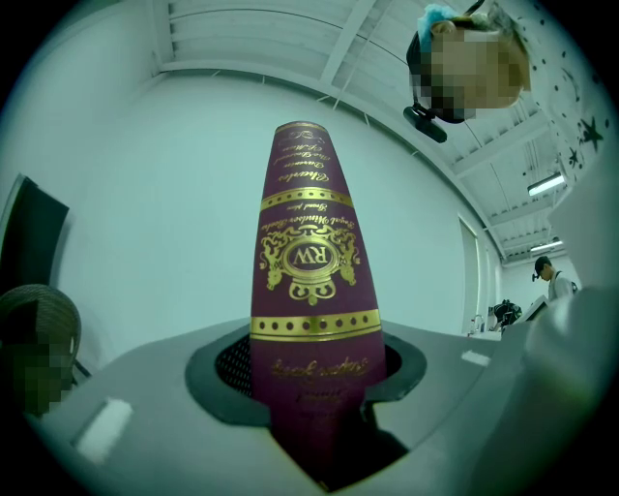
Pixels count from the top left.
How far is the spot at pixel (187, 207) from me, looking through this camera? 56.4 cm
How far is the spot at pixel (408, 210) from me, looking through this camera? 100.0 cm
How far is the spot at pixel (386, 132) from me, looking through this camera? 120.8 cm
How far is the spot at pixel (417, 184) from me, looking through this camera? 114.5 cm
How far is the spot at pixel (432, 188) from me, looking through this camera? 125.3 cm
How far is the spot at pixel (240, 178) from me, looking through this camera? 67.2 cm
